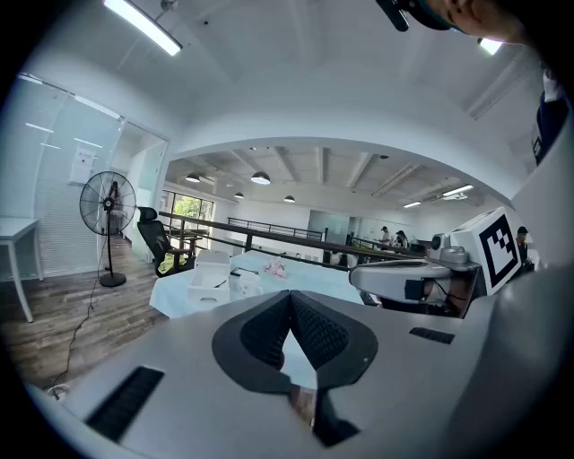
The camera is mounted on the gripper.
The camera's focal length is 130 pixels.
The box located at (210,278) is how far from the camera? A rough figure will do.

~0.6 m.

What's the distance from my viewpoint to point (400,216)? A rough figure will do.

~5.2 m.

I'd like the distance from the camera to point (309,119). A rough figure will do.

~1.4 m.

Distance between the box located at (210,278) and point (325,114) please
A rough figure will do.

~2.0 m.

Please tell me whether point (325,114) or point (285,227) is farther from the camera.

Point (285,227).

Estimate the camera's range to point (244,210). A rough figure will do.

~6.8 m.

